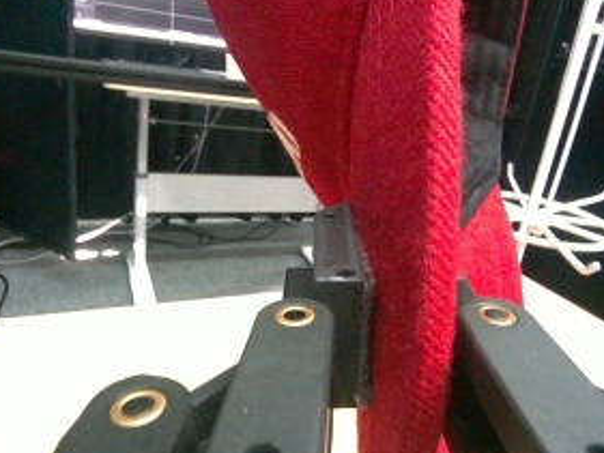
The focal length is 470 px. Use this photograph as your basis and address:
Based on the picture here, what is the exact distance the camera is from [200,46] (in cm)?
147.6

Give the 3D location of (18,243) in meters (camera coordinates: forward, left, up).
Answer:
(1.808, 1.070, -0.065)

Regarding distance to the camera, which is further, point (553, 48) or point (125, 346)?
point (553, 48)

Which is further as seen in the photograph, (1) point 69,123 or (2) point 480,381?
(1) point 69,123

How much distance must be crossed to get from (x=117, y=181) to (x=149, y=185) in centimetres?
41.2

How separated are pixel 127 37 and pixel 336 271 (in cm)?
151.8

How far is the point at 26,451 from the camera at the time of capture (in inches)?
12.54

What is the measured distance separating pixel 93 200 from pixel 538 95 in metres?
1.70

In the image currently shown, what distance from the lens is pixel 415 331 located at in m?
0.07

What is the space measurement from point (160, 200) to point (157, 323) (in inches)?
48.99

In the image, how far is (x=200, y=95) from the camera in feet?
3.42

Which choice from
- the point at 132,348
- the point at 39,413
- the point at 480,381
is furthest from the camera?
the point at 132,348

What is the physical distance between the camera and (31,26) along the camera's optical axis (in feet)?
4.46

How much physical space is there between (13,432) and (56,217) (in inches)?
53.13

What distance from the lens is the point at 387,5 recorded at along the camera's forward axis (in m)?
0.08

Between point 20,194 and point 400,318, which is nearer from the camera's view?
point 400,318

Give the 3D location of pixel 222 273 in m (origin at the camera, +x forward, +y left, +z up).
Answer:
(1.825, 0.305, -0.183)

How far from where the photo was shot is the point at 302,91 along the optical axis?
4.60 inches

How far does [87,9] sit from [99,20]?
4.0cm

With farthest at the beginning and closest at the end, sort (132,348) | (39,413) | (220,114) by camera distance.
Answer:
(220,114)
(132,348)
(39,413)

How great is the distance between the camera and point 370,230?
0.288ft

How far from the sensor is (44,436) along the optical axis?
0.33m

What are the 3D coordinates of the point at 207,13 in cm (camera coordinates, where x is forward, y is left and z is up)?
(144.3, 28.8, 65.2)
